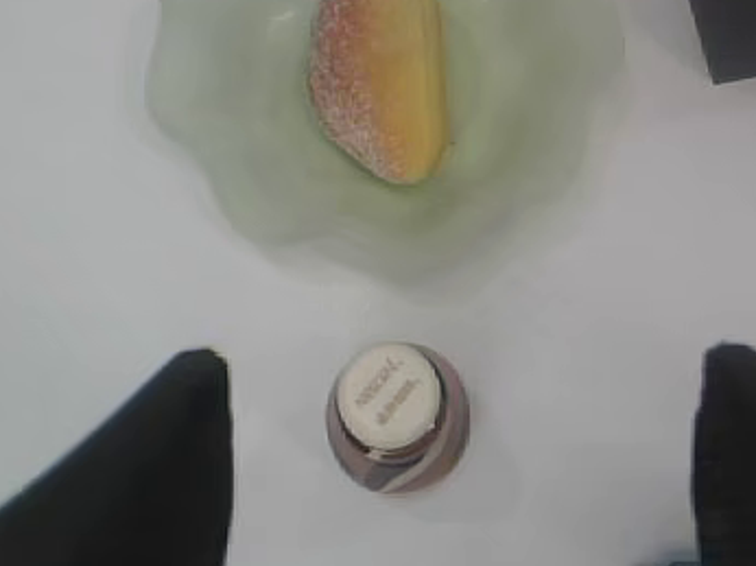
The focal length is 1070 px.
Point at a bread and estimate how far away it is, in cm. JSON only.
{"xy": [376, 40], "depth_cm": 48.4}
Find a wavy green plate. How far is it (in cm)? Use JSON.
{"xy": [532, 25], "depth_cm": 53.8}
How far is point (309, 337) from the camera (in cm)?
50.6
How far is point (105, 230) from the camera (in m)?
0.524
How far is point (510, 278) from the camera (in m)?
0.515
